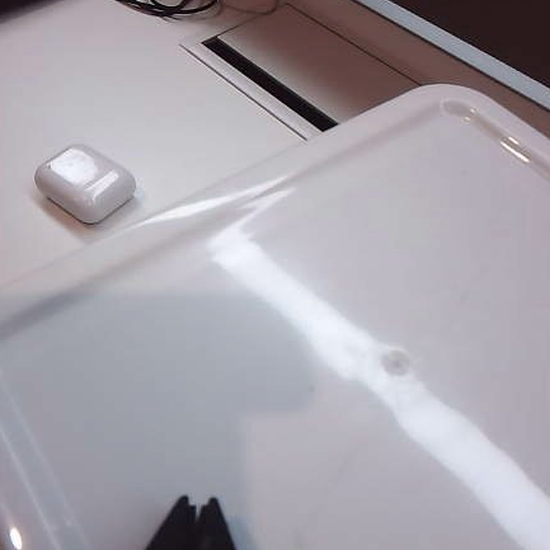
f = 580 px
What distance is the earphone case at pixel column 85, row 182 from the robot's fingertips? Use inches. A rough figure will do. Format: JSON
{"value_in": 11}
